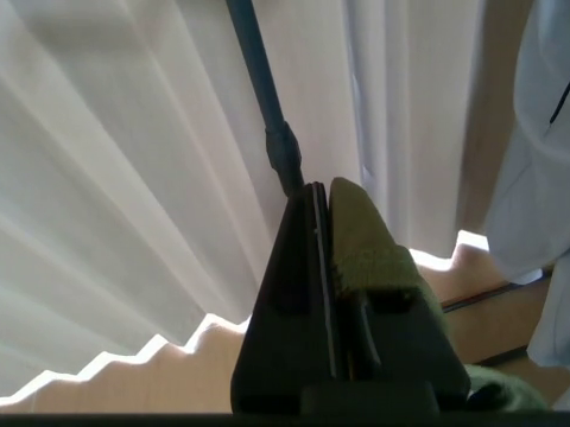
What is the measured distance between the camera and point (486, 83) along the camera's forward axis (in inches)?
27.45

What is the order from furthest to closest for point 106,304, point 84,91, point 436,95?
point 106,304 → point 436,95 → point 84,91

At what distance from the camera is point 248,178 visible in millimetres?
729

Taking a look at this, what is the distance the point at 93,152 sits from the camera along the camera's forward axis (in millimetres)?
642

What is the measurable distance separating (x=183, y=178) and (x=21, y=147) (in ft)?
0.835

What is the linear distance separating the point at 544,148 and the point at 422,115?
287mm

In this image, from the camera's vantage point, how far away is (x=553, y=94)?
0.494 metres

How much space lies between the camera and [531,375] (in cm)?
92.1

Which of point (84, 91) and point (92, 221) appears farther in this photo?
point (92, 221)

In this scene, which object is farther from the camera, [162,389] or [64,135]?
[162,389]

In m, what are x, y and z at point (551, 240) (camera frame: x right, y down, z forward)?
(0.429, 0.043, 0.608)

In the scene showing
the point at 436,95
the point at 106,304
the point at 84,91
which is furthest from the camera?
the point at 106,304

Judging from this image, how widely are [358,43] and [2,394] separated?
4.711 feet

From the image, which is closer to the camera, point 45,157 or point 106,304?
point 45,157

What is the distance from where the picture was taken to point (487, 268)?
111.0cm

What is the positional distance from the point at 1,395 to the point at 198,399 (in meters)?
0.649

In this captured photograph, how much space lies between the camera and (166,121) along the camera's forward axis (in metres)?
0.647

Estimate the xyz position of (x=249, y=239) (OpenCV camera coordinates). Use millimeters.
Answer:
(-84, 61, 941)

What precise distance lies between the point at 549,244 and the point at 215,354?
934mm

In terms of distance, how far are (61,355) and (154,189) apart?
2.394 feet

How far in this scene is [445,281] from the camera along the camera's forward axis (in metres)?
1.129

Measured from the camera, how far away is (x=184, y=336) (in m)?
1.200

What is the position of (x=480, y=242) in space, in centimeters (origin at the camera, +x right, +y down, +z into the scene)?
(58.5, 8.7, 114.4)
